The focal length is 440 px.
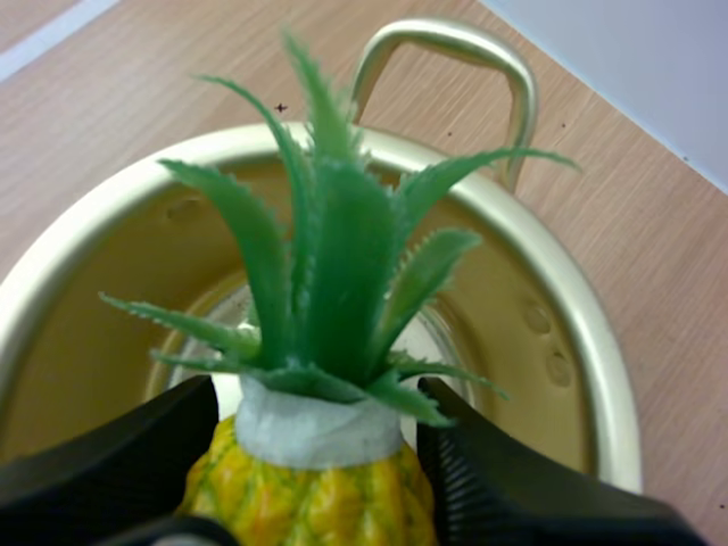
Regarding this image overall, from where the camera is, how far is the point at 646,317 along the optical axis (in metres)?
0.190

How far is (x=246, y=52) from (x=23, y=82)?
4.07 inches

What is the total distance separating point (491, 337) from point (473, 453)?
78 mm

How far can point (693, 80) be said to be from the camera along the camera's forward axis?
221 millimetres

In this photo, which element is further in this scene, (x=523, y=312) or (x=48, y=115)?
(x=48, y=115)

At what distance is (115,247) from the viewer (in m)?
0.122

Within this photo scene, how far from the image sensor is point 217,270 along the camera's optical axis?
0.537ft

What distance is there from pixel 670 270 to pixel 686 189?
42 mm

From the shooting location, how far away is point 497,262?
12.3 centimetres

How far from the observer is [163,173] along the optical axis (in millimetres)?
119

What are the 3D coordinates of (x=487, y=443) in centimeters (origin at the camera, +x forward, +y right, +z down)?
(7.9, 2.2, 3.0)

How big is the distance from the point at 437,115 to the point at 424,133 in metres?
0.012

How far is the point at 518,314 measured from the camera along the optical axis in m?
0.128

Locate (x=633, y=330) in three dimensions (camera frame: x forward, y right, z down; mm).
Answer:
(188, 115, 23)

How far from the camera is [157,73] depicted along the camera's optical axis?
209mm

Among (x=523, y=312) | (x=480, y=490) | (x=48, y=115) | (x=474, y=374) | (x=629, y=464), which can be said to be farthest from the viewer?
(x=48, y=115)

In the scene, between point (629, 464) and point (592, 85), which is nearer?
point (629, 464)

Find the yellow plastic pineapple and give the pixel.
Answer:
(308, 501)
